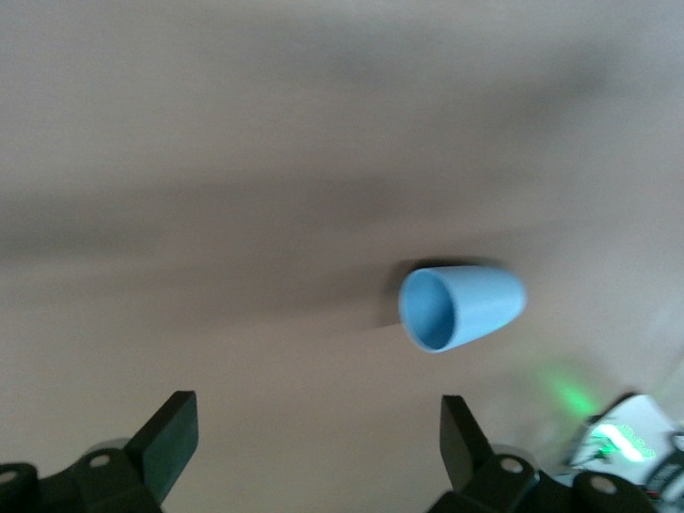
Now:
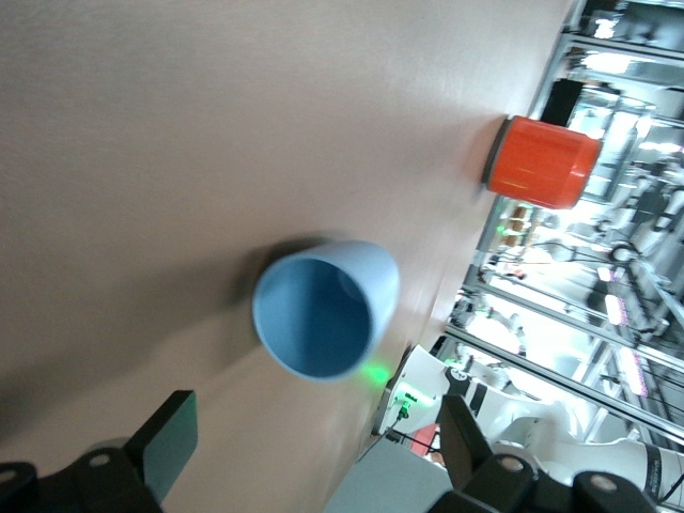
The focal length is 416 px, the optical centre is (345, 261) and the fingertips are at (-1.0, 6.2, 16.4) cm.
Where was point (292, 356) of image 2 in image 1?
[419, 336]
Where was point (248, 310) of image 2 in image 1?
[395, 299]
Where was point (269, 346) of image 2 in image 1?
[409, 325]
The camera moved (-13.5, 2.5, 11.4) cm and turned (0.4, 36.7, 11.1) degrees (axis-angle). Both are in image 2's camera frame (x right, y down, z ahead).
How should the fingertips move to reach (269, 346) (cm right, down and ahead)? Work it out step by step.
Same point in image 1: (409, 325)
Lens distortion: small
Without the rotation = (409, 325) rotated by (-0.4, -36.7, -11.1) degrees = (140, 349)
Shift in x = 140 - 269 = -129 px
Pixels from centre = 140 - 345 = -205 px
Depth = (focal length · move right - pixels from centre · move ahead) / shift = (416 · (-13.5) - (-205) · 11.4) / (-129) = (-5616 - (-2337)) / (-129) = -3279 / (-129) = 25.4 cm
Right of the camera = (x - centre x) · depth / focal length = (269 - 345) · 25.4 / 416 = -4.6 cm
Down from the camera = (y - centre y) · depth / focal length = (346 - 261) · 25.4 / 416 = 5.2 cm
Offset = (right, down, depth) - fingertips = (-4.6, 5.2, 25.4) - (-1.0, 6.2, 16.4) = (-3.6, -1.0, 9.0) cm
Between the fingers? no
